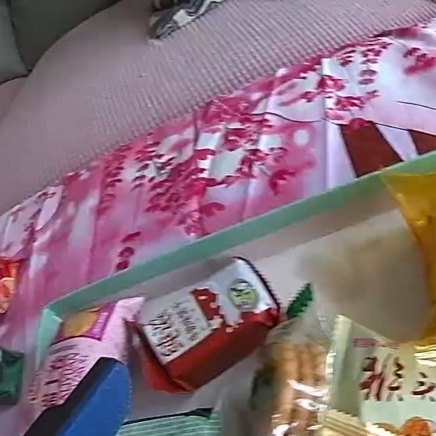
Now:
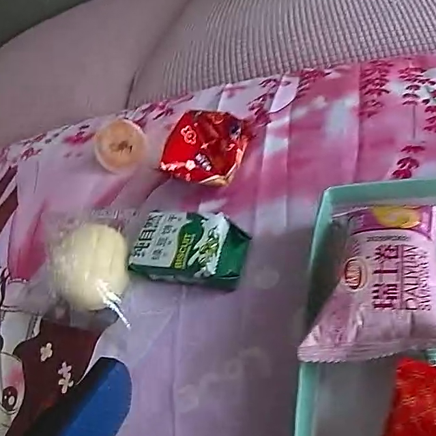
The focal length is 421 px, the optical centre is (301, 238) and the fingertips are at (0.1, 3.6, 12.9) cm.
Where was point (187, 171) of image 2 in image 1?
out of view
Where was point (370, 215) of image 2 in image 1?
[63, 326]
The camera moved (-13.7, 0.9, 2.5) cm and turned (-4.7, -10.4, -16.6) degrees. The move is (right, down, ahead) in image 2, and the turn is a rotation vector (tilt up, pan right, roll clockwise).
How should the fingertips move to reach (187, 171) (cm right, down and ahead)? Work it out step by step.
Match in image 1: out of view, so can't triangulate
Depth by eye ≈ 26.2 cm
Right of the camera ≈ -7.3 cm
Down from the camera ≈ -4.3 cm
Offset = (right, down, depth) - fingertips = (-7.3, -4.3, 26.2) - (0.1, 3.6, 12.9) = (-7.4, -7.9, 13.3) cm
If I closed now, would that point be between the fingertips? no
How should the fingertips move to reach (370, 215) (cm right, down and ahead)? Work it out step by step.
Match in image 1: (63, 326)
Lens distortion: too large to triangulate
Depth by eye ≈ 20.7 cm
Right of the camera = (x - centre x) * depth / focal length = (370 - 301) * 20.7 / 421 = 3.4 cm
Down from the camera = (y - centre y) * depth / focal length = (215 - 238) * 20.7 / 421 = -1.1 cm
Offset = (right, down, depth) - fingertips = (3.4, -1.1, 20.7) - (0.1, 3.6, 12.9) = (3.3, -4.7, 7.8) cm
If I closed now, would that point be between the fingertips? no
